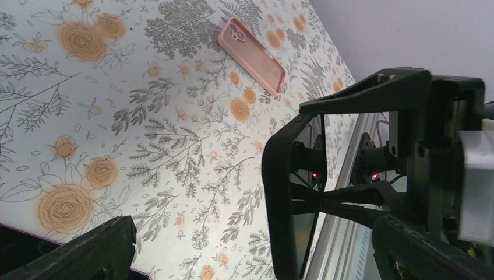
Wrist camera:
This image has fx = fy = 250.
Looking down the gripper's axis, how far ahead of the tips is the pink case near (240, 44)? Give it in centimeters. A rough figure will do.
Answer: 40
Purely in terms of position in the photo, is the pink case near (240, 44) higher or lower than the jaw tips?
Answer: higher
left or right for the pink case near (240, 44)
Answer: left
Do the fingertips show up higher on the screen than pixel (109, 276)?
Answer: yes
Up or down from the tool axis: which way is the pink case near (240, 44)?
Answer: up
